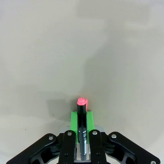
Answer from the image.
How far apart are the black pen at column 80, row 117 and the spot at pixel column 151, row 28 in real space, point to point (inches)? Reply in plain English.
It's about 5.1 in.
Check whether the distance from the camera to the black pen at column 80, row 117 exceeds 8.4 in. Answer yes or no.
No.
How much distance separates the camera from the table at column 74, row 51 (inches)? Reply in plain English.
Close to 5.1 in.
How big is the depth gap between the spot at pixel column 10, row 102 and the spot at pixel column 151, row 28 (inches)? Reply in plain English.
The spot at pixel column 10, row 102 is farther by 1.5 in.
